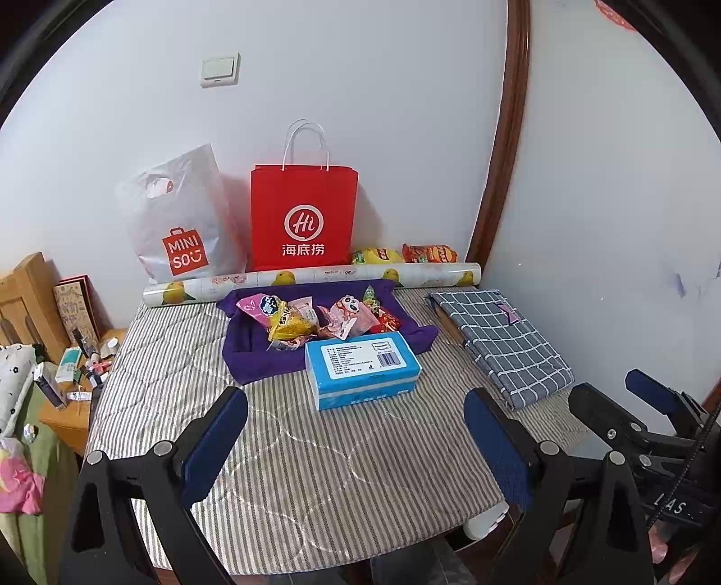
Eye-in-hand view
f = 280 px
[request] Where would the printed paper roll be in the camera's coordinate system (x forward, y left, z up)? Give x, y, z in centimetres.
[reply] [67.6, -14.0, 9.4]
